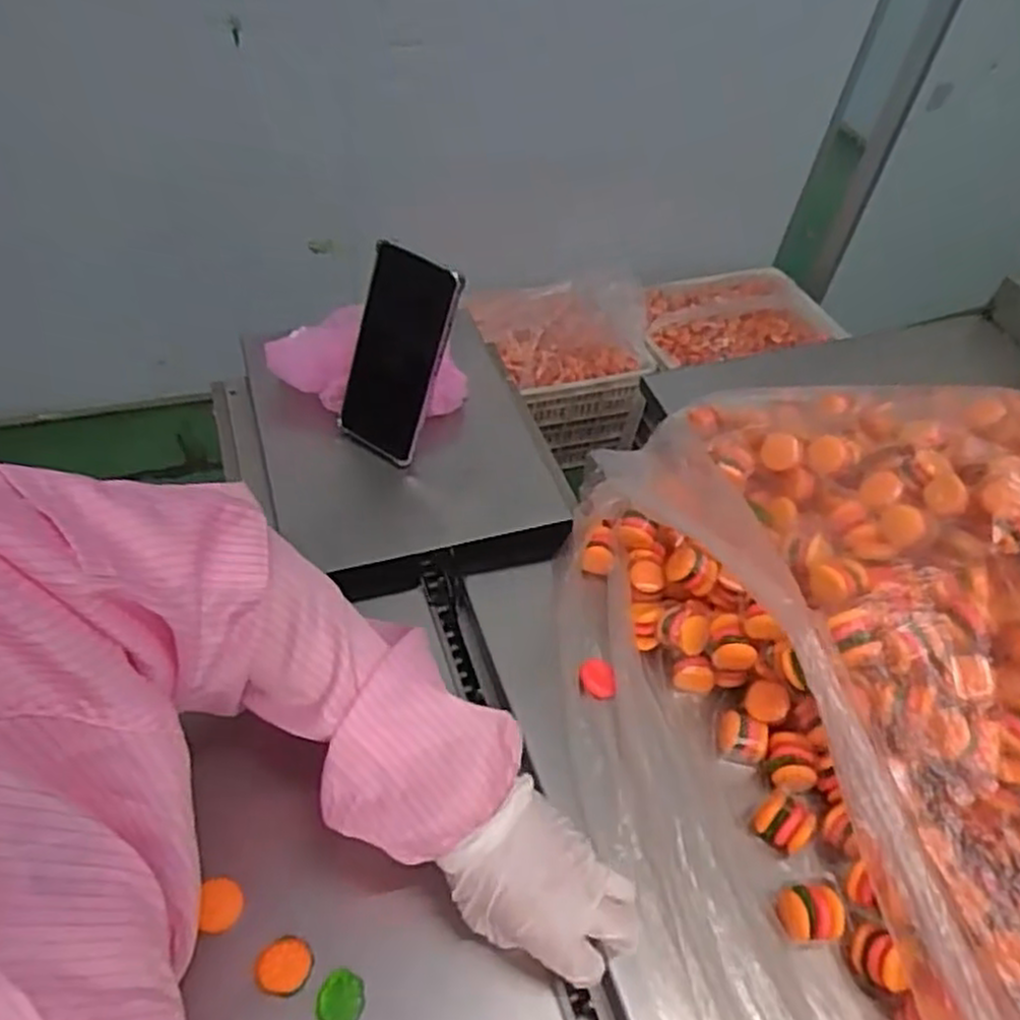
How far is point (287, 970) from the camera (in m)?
0.427
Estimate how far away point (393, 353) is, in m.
0.628
